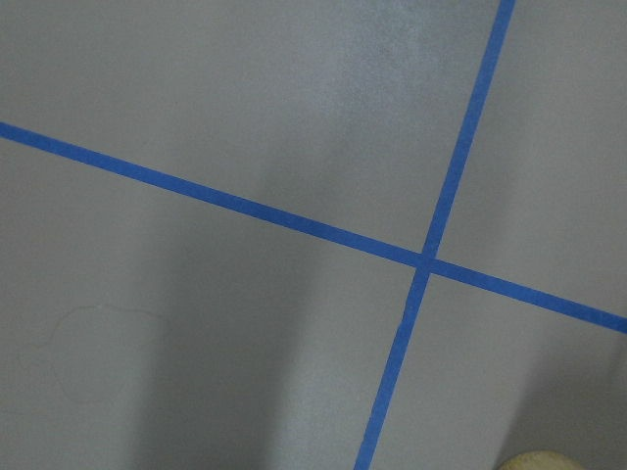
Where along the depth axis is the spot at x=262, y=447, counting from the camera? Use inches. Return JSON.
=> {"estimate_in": 12.0}
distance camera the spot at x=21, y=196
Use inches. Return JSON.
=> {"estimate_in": 12.3}
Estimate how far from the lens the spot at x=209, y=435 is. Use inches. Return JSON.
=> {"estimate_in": 12.1}
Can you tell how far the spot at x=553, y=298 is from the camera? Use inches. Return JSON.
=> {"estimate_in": 11.9}
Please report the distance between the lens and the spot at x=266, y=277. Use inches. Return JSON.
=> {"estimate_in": 12.1}
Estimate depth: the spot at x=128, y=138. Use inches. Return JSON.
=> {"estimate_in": 12.3}
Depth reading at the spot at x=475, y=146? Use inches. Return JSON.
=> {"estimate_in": 12.1}
